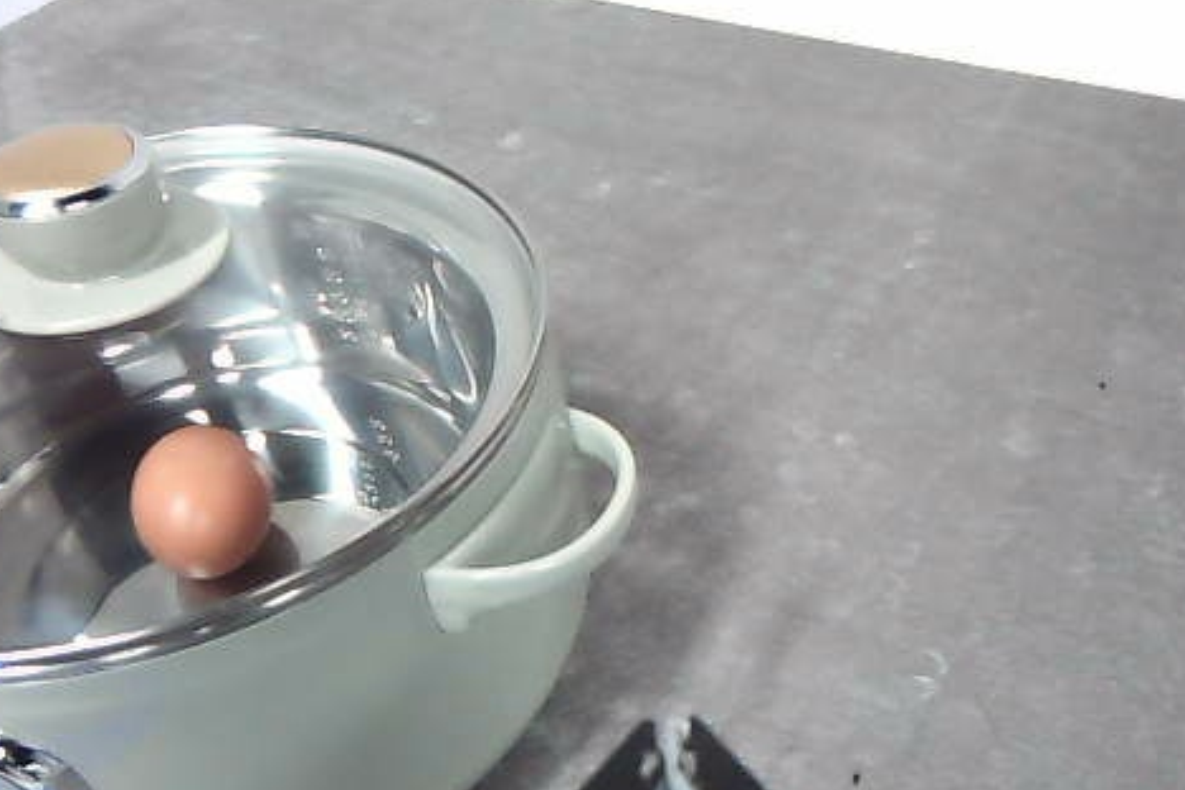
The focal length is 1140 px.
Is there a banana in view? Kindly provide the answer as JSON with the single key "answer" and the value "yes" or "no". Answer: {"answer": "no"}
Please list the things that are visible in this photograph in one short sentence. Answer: The photograph shows a pale pot with a glass lid, a brown egg, a grey mottled surface and the black tips of a gripper.
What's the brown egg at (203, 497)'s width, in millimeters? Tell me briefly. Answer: I'd say 44mm.
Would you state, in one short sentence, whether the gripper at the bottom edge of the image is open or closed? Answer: The gripper appears to be closed or very nearly closed, as its tips are close together.
